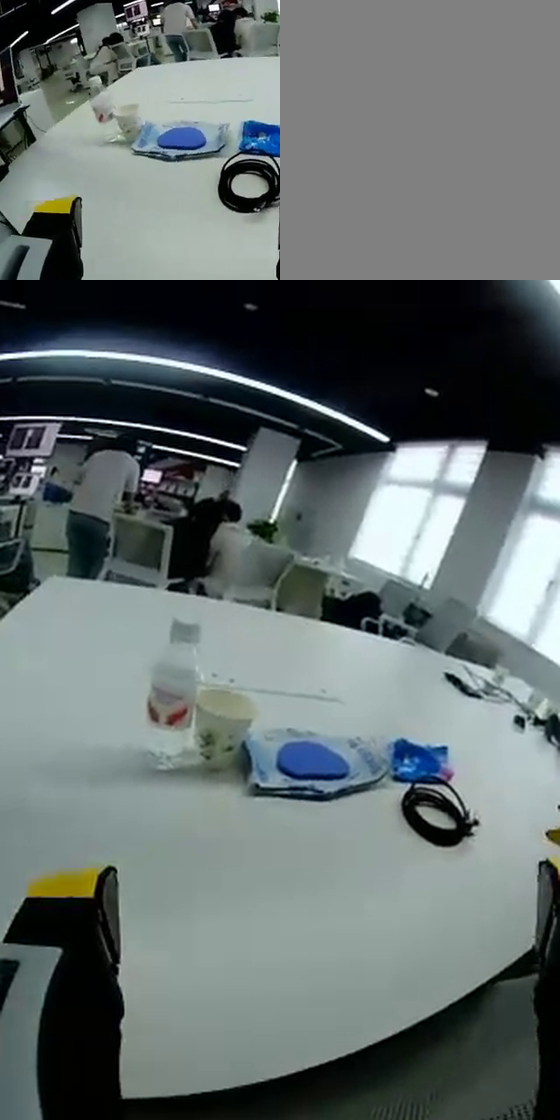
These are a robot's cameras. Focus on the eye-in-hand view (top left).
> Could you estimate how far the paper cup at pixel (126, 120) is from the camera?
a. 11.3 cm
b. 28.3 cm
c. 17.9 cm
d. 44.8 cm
d.
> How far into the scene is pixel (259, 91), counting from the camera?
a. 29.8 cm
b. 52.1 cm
b.
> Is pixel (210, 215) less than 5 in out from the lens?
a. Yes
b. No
b.
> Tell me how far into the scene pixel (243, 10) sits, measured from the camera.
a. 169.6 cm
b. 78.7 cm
a.
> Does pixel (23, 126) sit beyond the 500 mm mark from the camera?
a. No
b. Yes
b.
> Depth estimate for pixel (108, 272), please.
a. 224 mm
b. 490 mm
a.
